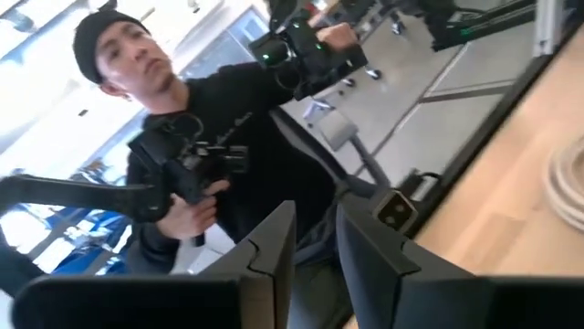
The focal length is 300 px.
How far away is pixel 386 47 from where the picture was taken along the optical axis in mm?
3921

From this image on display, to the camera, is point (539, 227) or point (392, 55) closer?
point (539, 227)

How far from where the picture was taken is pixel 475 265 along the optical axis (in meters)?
0.269

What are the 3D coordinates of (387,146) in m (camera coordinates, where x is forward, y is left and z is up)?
(2.285, -0.745, 0.125)

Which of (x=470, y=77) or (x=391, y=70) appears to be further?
(x=391, y=70)

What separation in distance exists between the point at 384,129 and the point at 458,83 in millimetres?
632

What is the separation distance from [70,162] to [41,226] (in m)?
0.905

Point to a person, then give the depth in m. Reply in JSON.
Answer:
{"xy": [260, 137], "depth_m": 0.809}

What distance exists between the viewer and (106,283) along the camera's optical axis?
34 mm

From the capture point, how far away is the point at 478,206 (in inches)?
12.23

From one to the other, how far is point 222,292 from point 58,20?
439.5 centimetres

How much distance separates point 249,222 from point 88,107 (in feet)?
11.638

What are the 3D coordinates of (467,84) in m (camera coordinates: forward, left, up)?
(2.066, -1.242, 0.549)

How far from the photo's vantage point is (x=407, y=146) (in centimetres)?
208.6

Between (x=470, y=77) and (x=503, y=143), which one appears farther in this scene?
(x=470, y=77)

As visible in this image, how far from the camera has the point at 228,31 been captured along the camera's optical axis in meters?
3.616

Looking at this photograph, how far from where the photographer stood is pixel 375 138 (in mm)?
2526

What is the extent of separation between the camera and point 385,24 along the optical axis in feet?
12.838
